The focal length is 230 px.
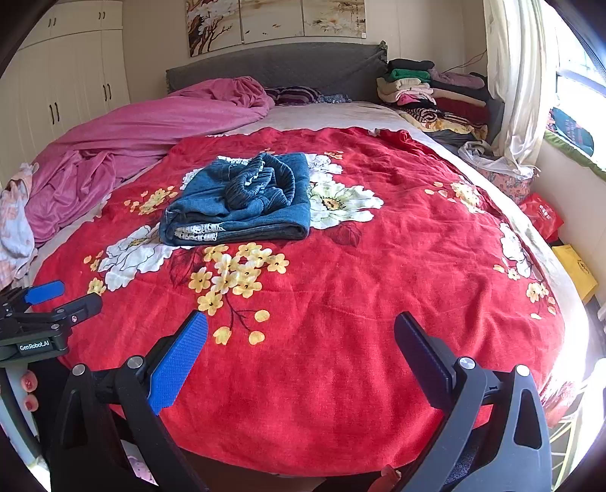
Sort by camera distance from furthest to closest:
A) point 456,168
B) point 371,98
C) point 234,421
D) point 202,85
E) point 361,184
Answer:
point 371,98, point 202,85, point 456,168, point 361,184, point 234,421

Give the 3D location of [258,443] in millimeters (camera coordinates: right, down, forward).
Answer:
(-31, 144, 125)

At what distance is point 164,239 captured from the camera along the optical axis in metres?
0.262

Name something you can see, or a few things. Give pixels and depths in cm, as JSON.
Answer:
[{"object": "elastic waistband", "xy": [261, 182], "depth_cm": 28.6}]

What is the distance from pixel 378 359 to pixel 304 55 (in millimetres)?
2268

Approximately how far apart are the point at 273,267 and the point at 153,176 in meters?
0.491

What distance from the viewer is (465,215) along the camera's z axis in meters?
0.280

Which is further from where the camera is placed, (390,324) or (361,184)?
(361,184)

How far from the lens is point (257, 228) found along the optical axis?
0.250 meters

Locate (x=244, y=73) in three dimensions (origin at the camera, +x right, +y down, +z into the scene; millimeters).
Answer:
(-511, -1601, 1635)

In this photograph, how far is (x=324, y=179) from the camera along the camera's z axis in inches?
15.08

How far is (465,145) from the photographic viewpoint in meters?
1.196

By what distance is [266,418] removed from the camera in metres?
0.135

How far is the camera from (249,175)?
27.2 centimetres

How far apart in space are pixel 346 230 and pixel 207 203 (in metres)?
0.166

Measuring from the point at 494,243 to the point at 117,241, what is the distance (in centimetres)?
56.0

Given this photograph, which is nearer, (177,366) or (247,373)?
(177,366)

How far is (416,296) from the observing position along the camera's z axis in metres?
0.191
